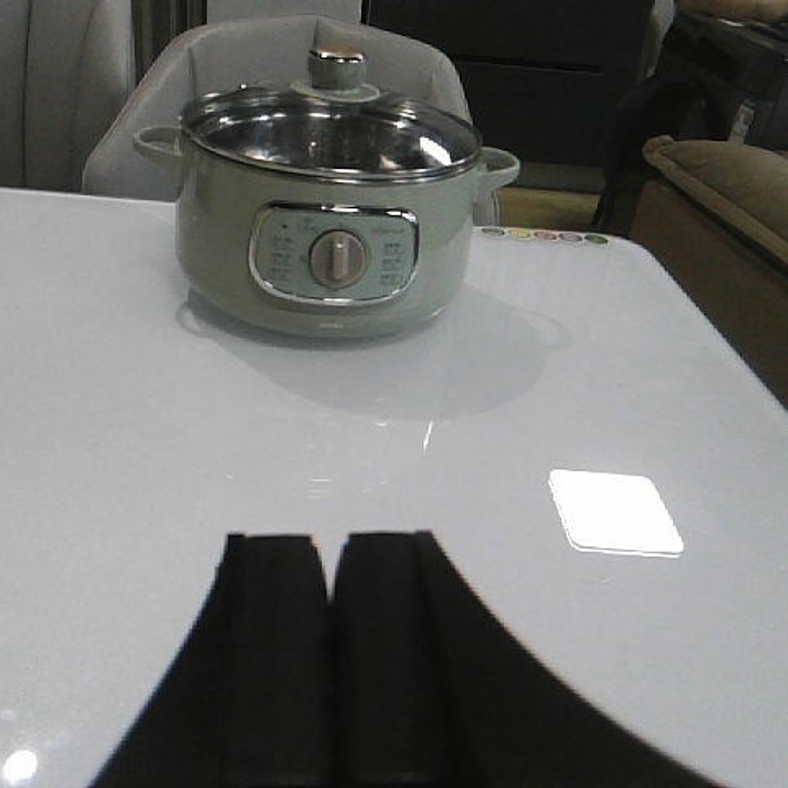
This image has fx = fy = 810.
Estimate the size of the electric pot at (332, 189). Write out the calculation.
Real size: about 25.4 cm
Opposite edges: (181, 263), (479, 140)
Size in pixels = sqrt((479 - 181)^2 + (263 - 140)^2) = 322 px
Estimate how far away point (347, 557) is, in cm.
11.2
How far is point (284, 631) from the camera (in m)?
0.09
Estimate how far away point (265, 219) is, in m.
0.56
